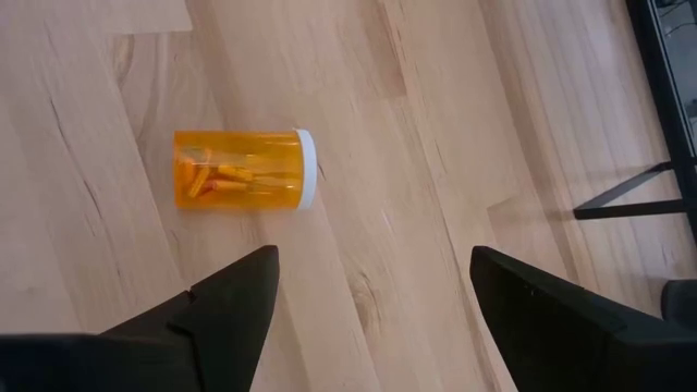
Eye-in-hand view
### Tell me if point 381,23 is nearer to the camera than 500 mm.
Yes

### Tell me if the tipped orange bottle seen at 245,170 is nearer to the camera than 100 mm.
No

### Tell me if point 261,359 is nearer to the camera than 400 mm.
Yes

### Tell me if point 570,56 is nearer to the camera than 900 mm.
Yes

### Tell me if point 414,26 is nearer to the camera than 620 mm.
Yes

